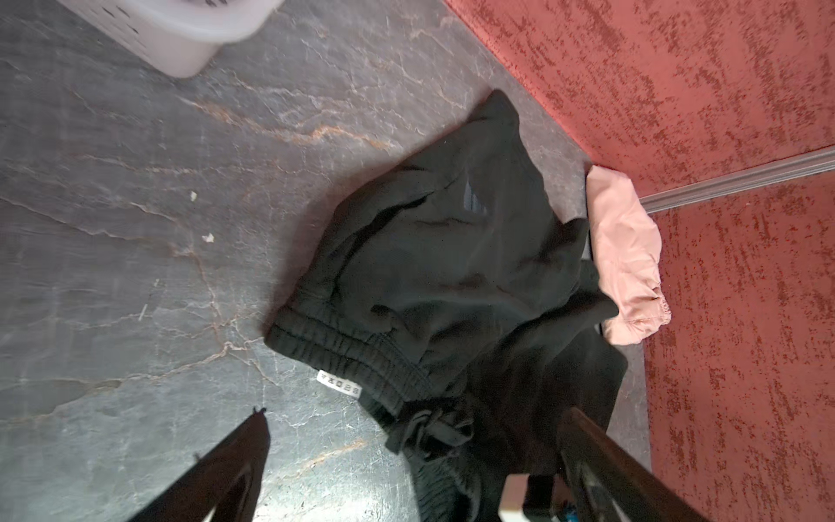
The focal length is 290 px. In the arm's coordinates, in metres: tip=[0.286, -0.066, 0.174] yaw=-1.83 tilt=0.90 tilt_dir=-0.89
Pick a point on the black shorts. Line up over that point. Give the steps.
Black shorts: at (451, 252)
Where the gripper would land: (280, 371)
Gap right in the picture ≈ 0.154 m
Gap up in the picture ≈ 0.103 m
Picture right, in the arm's axes = (cos(yaw), sin(yaw)) = (cos(-1.83), sin(-1.83)) = (-0.256, -0.967)
Picture up, in the arm's axes = (-sin(yaw), cos(yaw)) = (0.967, -0.256)
Move = gap right × picture right + gap up × picture up = 0.154 × (-0.256, -0.967) + 0.103 × (0.967, -0.256) = (0.060, -0.175) m
Goal = tip + move = (0.286, -0.066) + (0.060, -0.175) = (0.346, -0.241) m
Length of the move = √(0.060² + (-0.175)²) = 0.185 m
Already lined up (within 0.02 m)? 0.185 ≥ 0.02, so no
